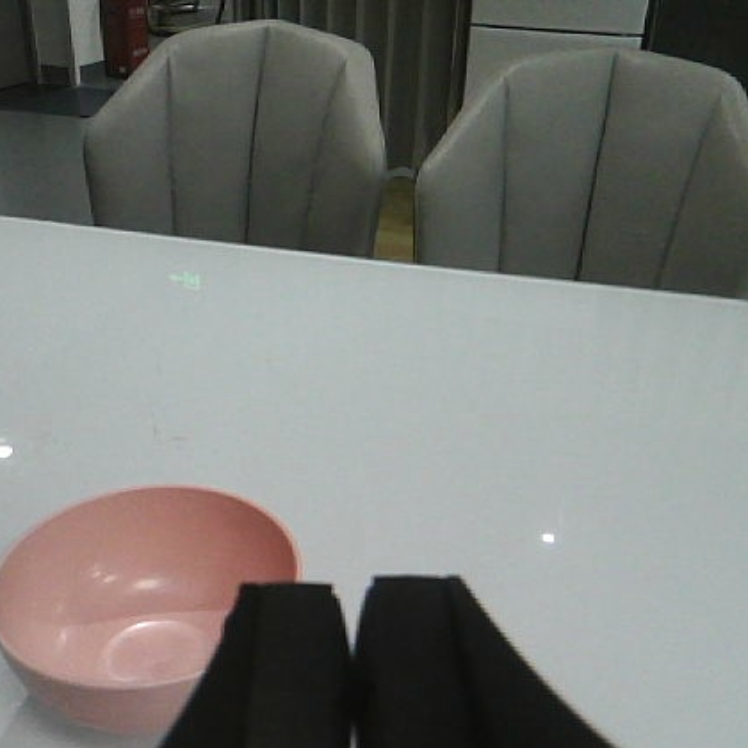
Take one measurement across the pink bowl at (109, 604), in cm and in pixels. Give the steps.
Physical size ≈ 13.2 cm
Edge pixels: (37, 698), (217, 490)
Size in the image = √((217 − 37)² + (698 − 490)²) = 275 px
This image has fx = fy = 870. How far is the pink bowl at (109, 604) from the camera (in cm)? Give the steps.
Depth = focal length × physical size ÷ size in the image = 870 × 13.2 ÷ 275 = 41.8 cm
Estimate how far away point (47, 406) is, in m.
0.630
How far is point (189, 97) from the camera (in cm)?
137.0
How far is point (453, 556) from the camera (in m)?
0.495
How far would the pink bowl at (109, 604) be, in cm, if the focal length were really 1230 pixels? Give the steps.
Depth = focal length × physical size ÷ size in the image = 1230 × 13.2 ÷ 275 = 59.0 cm
